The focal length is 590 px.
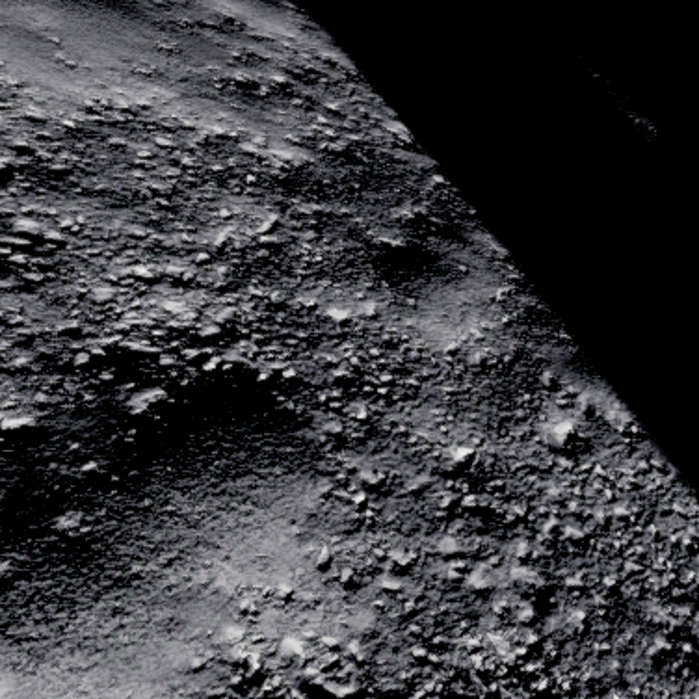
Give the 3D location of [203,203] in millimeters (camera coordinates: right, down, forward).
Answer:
(-594, -607, 2542)

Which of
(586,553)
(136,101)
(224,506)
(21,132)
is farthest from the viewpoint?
(136,101)

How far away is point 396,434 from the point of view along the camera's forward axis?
82.3 inches

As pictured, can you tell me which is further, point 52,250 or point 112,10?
point 112,10

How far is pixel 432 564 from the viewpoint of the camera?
1799 mm

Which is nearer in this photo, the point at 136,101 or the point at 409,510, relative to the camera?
the point at 409,510

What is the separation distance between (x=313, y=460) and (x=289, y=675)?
620mm

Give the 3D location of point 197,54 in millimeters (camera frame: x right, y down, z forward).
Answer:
(-831, -1651, 3426)

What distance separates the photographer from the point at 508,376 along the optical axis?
2.54 meters

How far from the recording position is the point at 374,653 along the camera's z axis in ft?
5.13

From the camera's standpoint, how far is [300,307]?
7.68ft

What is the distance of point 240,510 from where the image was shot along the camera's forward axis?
1702 mm

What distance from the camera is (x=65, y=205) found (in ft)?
7.36

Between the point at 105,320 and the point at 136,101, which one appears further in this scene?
the point at 136,101

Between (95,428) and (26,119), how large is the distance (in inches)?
57.9

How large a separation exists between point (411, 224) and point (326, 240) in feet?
1.94

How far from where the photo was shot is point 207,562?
158 centimetres

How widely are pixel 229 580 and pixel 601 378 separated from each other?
2017mm

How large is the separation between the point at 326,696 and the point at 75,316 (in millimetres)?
1322

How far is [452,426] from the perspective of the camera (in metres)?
2.21

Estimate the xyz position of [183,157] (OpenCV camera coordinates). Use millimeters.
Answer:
(-720, -849, 2705)

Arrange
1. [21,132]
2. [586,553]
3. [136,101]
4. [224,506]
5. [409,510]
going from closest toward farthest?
[224,506] → [409,510] → [586,553] → [21,132] → [136,101]

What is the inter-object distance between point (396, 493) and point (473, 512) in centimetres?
28
